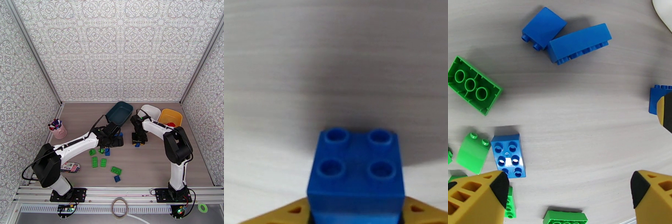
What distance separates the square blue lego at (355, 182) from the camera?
7.1 centimetres
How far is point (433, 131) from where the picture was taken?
8.8 centimetres
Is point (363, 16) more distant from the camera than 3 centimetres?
yes
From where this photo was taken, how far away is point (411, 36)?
6.8 centimetres
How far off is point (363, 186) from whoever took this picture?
7.0 centimetres
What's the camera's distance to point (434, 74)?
7.4 centimetres
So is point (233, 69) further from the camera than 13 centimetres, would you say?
no
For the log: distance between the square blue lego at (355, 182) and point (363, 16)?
5.2 centimetres
